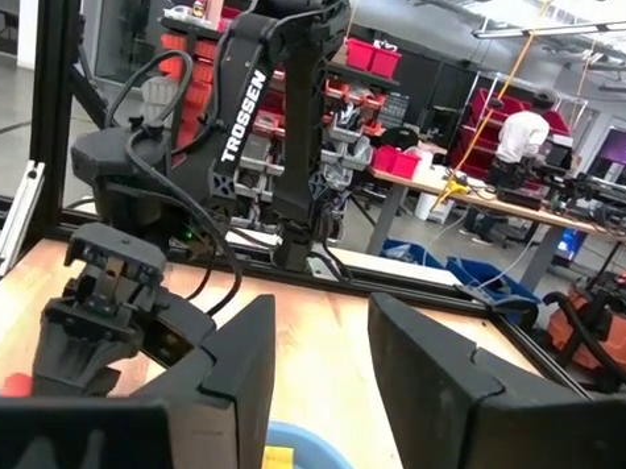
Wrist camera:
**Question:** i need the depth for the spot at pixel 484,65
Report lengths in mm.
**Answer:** 4694 mm

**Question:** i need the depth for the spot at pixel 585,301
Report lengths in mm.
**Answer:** 2460 mm

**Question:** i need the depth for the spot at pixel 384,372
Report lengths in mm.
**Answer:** 93 mm

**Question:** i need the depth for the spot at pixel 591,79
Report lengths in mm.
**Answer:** 4586 mm

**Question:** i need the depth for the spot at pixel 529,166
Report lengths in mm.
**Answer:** 2920 mm

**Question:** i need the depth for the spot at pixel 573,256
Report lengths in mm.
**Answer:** 3466 mm

